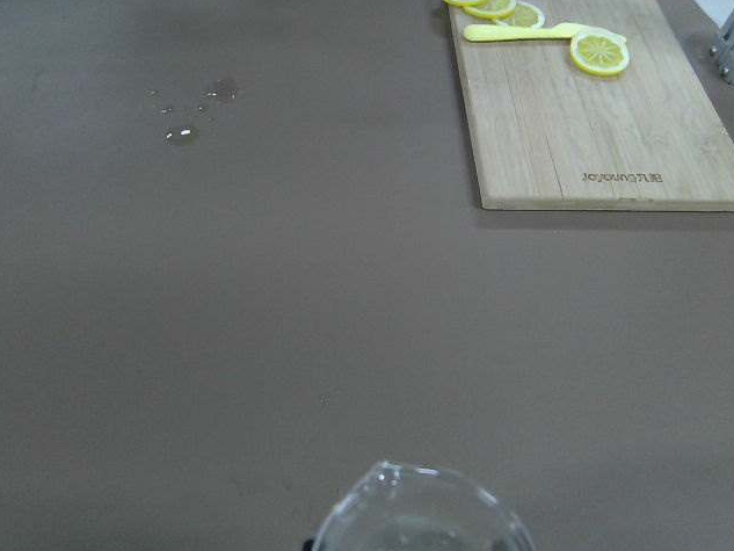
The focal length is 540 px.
Input: From the camera's point of view, which is nearer: point (513, 138) or point (84, 470)?
Output: point (84, 470)
Input: I'd like the distance from the camera to point (158, 350).
Output: 37 cm
Input: What's the distance from my viewpoint to point (457, 28)?
Output: 57 cm
Input: Is the camera more than 60 cm away from point (615, 442)? Reply YES or NO.
Output: NO
Input: Can you estimate how far point (691, 455) is from point (84, 470)?
Output: 39 cm
Input: Point (691, 455) and point (651, 56): which is further from the camera?
Output: point (651, 56)
Input: how far away is point (457, 28) from point (651, 56)
Output: 20 cm
